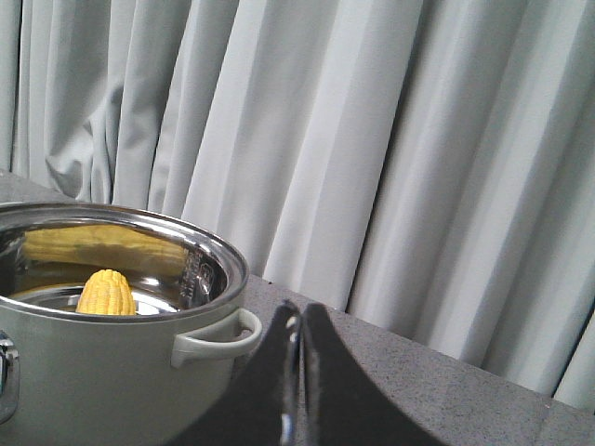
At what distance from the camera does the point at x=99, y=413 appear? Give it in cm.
30.1 cm or so.
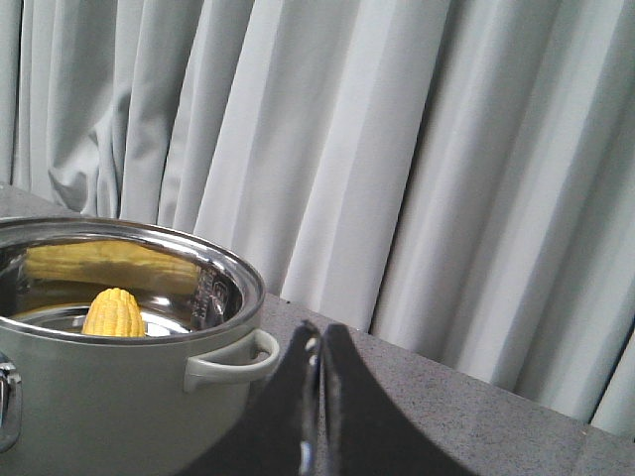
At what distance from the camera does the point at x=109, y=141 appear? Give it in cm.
87.6 cm or so.
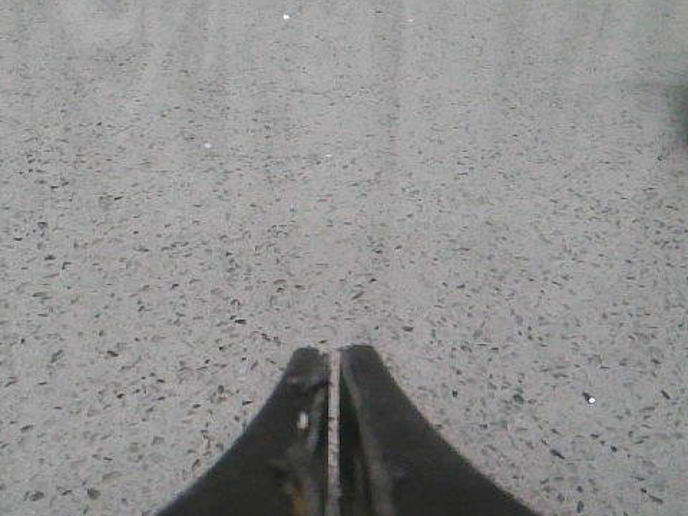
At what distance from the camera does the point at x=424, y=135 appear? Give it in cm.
29.4 cm or so.
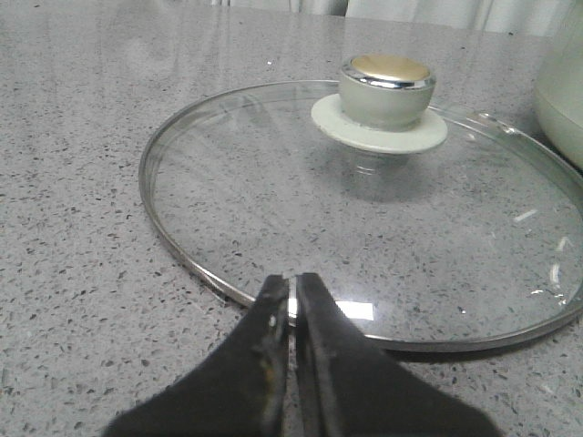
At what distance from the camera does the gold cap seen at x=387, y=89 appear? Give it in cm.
21.2 cm or so.
